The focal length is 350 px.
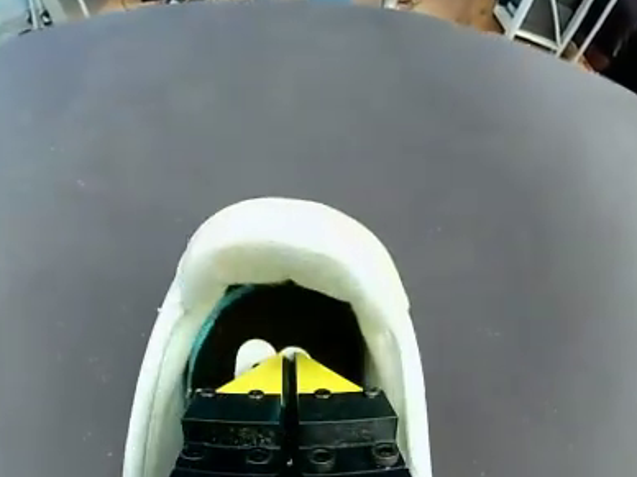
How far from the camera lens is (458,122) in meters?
0.239

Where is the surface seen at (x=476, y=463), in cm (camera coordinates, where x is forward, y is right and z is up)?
(15.2, 9.2, -12.8)

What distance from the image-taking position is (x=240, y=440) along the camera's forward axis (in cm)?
6.9

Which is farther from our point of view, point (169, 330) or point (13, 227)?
point (13, 227)

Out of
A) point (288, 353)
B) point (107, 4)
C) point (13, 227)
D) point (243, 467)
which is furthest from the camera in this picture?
point (107, 4)

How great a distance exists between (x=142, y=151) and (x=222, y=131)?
57mm

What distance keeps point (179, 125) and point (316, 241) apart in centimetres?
19.4

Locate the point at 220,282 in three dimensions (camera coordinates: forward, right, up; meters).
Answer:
(0.075, -0.022, -0.010)

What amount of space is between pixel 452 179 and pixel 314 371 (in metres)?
0.171

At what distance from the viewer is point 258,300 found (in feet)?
0.355

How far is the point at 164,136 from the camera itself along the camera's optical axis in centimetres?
21.1

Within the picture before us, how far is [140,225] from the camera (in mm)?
187

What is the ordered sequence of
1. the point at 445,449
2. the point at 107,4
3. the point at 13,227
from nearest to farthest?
the point at 445,449, the point at 13,227, the point at 107,4

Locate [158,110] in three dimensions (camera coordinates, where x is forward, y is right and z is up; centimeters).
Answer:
(21.9, -11.4, 9.2)

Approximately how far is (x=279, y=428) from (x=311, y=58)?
25.8cm

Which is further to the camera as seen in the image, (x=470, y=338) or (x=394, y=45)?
(x=394, y=45)

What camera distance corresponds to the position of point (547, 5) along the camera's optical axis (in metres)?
1.264

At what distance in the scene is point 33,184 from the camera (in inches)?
7.42

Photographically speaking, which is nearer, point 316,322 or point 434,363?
point 316,322

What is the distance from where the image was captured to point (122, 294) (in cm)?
17.1

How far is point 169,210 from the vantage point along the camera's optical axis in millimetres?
192

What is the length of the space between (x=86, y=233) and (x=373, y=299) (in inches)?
7.47

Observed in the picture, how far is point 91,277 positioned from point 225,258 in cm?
15.6
